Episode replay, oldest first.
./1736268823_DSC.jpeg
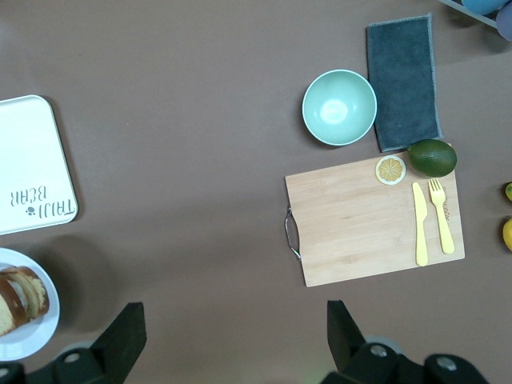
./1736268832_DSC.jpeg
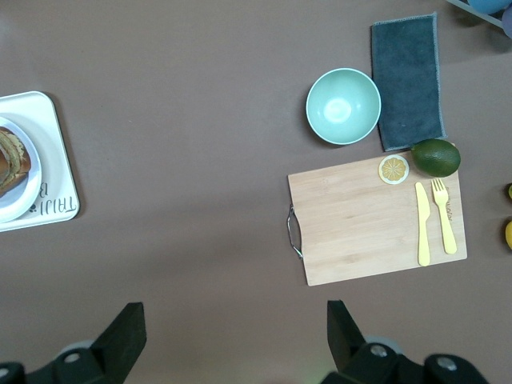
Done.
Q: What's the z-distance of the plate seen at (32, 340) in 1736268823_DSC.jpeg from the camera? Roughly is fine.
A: The depth is 59 centimetres.
